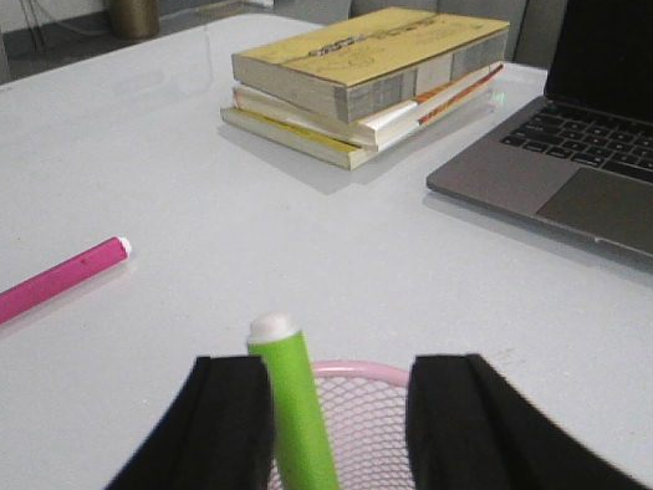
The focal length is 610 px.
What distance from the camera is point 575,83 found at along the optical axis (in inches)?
21.72

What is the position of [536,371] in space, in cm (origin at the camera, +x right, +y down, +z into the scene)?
(10.4, 6.2, 30.5)

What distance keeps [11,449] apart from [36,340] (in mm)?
71

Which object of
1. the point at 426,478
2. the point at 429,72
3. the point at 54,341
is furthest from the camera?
the point at 429,72

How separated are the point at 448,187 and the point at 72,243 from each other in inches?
10.27

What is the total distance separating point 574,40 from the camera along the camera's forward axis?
540 mm

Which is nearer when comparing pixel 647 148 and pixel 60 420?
pixel 60 420

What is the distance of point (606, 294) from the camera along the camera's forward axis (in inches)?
13.88

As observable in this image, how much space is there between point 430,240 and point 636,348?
0.443ft

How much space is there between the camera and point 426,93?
1.681ft

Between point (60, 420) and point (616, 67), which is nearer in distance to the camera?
point (60, 420)

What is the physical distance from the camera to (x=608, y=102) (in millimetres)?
540

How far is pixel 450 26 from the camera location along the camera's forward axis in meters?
0.563

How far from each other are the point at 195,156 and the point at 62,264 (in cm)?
17.8

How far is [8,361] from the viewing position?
321 millimetres

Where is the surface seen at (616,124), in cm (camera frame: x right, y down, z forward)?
(24.2, -10.0, 51.5)

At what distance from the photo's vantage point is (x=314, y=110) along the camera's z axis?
48.4cm

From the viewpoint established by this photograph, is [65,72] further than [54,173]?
Yes

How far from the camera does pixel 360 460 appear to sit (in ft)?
0.615

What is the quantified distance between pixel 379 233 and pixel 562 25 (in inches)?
11.27

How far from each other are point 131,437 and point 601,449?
0.207m

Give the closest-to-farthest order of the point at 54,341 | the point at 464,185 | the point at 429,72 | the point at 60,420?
the point at 60,420
the point at 54,341
the point at 464,185
the point at 429,72

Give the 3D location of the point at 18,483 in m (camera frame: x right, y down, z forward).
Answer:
(-0.130, 0.101, 0.262)
